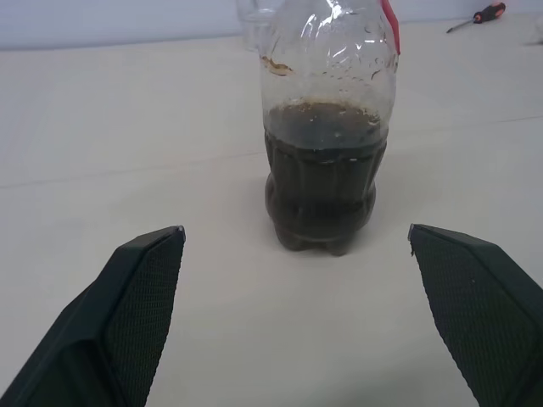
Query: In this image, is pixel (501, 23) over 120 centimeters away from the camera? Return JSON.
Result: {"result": false}
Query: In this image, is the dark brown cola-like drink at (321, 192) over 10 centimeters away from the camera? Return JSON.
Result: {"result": true}
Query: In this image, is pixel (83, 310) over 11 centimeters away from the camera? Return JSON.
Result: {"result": false}
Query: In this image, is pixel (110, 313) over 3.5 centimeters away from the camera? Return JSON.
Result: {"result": true}
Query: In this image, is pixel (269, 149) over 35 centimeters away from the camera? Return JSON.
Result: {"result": false}
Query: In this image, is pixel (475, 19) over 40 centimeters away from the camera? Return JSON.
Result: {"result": true}
